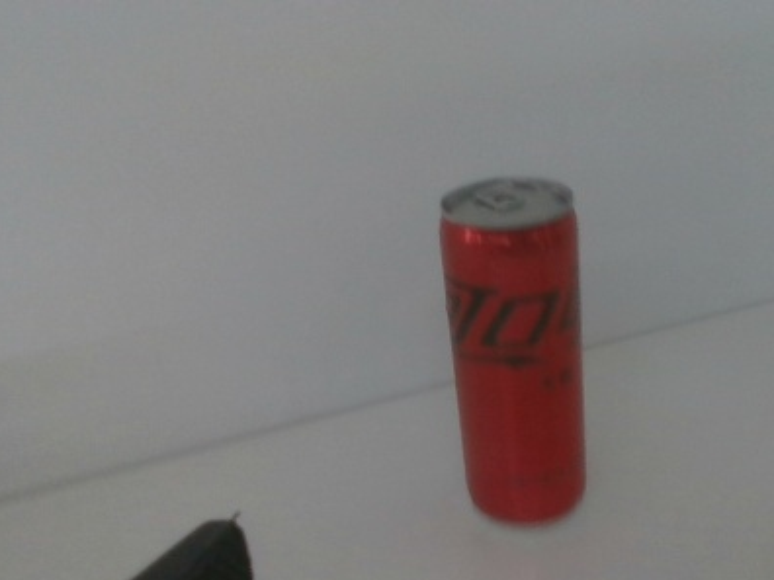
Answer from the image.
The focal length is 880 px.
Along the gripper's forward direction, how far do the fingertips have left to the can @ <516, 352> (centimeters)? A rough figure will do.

21cm in the pointing direction.

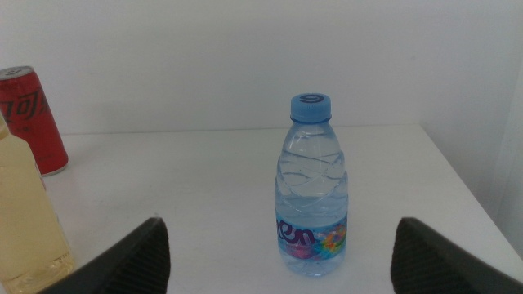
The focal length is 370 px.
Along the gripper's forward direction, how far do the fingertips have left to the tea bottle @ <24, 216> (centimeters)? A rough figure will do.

17cm in the pointing direction.

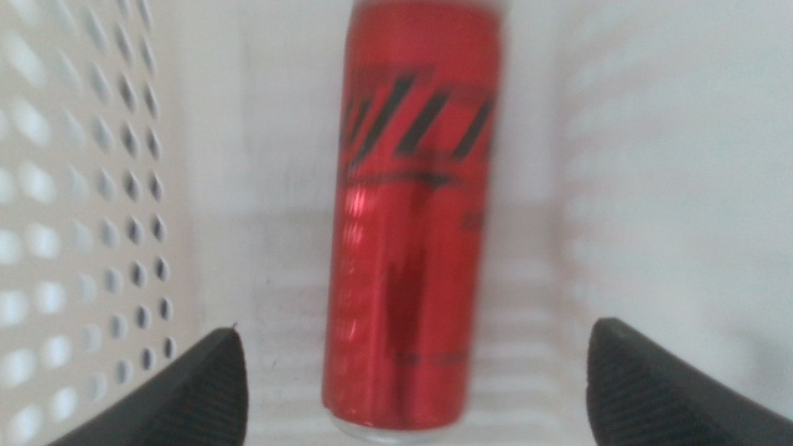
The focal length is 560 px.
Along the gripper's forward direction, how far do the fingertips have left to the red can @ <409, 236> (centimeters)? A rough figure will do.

7cm in the pointing direction.

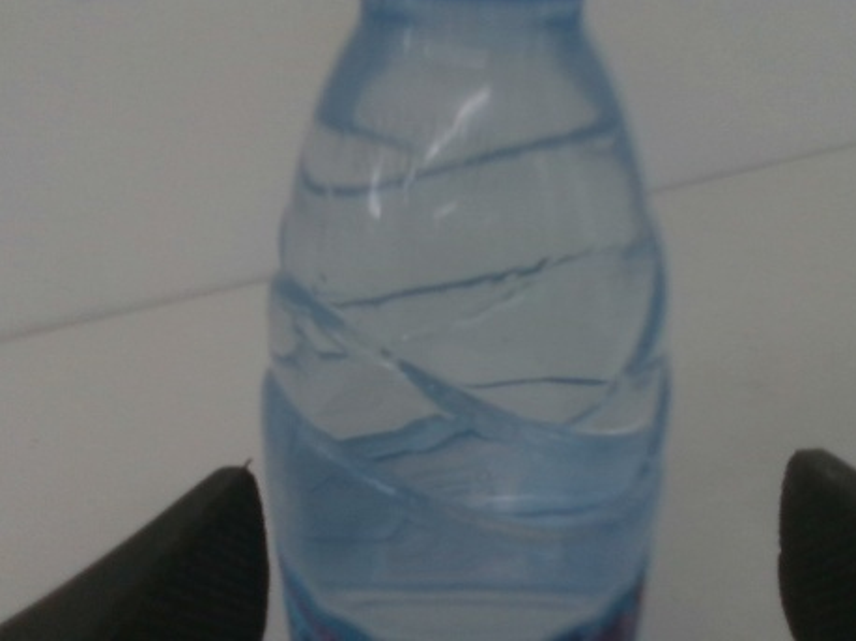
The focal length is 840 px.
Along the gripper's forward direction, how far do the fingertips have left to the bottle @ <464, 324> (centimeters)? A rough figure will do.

18cm in the pointing direction.

